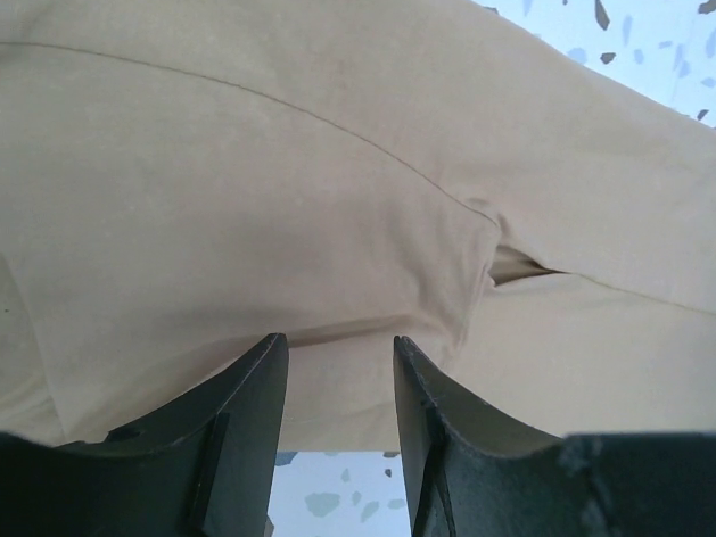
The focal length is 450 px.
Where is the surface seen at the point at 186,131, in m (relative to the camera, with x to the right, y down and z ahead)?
(-0.064, -0.051, 0.166)

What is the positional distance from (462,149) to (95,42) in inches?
5.99

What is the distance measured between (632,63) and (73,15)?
27.0cm

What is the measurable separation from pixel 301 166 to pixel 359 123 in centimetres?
3.2

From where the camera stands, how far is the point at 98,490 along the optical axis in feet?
0.149

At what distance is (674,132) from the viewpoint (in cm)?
26.6

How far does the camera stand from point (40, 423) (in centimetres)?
17.4

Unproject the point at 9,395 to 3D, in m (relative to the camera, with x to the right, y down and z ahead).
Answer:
(-0.132, 0.048, 0.168)

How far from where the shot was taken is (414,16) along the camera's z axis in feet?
0.626

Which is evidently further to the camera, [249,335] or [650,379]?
[650,379]

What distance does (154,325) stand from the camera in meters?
0.178

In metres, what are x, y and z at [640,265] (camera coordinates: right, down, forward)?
(0.182, -0.002, 0.281)

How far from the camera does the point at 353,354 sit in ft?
0.710

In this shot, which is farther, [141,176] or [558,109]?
[558,109]

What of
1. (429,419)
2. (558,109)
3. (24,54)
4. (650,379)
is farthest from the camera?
(650,379)

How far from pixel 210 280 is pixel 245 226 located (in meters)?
0.026

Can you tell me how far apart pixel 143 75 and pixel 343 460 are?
19.7 cm

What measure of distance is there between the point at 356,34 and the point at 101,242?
5.13 inches

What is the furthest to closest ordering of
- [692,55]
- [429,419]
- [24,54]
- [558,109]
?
[692,55]
[558,109]
[24,54]
[429,419]

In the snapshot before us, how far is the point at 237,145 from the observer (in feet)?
0.570

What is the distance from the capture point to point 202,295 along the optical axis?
0.595ft

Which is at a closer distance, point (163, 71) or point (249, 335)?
point (163, 71)

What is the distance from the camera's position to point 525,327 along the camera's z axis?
0.258 metres
